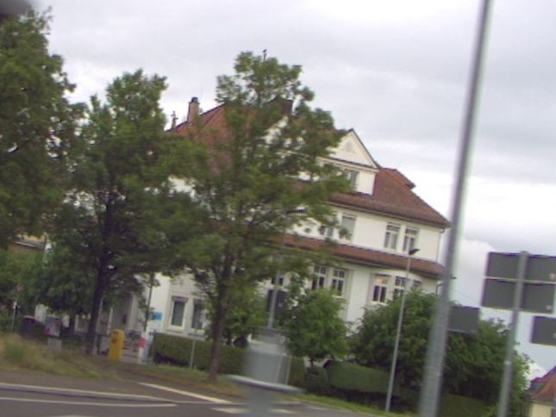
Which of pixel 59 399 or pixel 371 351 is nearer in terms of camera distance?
pixel 59 399

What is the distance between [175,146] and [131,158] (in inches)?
65.7

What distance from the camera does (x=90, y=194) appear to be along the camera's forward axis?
26968 mm

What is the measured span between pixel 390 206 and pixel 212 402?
3661 cm

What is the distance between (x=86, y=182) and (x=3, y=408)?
15451 mm

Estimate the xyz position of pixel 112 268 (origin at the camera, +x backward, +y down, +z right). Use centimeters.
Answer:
(-2823, 187, -549)

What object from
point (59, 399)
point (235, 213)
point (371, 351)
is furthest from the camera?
point (371, 351)

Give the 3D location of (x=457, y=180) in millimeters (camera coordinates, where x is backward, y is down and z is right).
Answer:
(-10845, -278, 2018)

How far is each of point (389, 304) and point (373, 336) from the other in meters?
4.90

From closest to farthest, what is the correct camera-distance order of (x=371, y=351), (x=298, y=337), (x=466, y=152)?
(x=466, y=152) < (x=298, y=337) < (x=371, y=351)

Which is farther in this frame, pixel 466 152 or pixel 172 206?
pixel 172 206

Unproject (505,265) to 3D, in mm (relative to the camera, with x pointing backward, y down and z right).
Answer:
(-22120, 1395, 5263)

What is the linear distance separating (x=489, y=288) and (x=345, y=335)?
24013mm

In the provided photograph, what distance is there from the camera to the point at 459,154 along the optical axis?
11.0 m

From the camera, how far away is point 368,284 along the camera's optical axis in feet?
176

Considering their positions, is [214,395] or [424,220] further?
[424,220]

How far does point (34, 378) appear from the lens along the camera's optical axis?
16048 mm

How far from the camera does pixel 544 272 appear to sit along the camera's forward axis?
21.8m

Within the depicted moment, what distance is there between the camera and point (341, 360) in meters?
46.3

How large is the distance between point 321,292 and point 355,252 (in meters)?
6.00

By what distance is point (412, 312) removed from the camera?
154 ft

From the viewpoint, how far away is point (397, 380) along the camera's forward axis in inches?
1870

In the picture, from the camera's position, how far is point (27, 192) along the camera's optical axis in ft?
64.2
